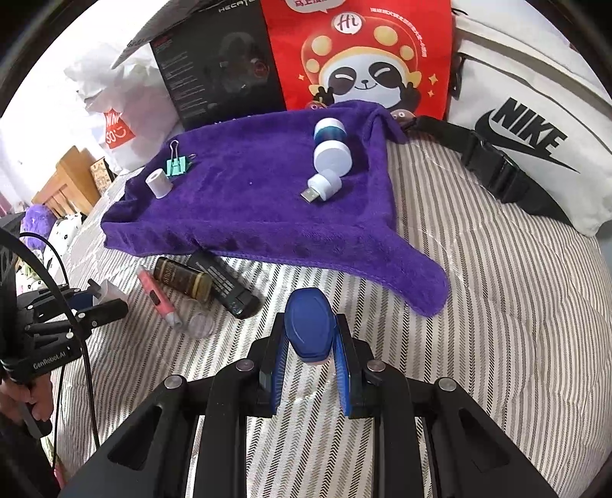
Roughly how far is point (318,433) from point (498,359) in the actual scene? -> A straight line from point (318,433) to point (498,359) would be 12.6 centimeters long.
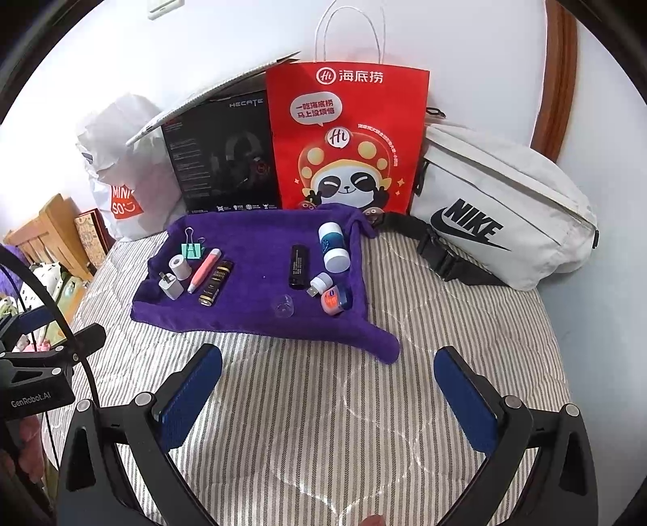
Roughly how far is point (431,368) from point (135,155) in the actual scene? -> A straight line from point (431,368) to point (135,155) would be 56.6 centimeters long.
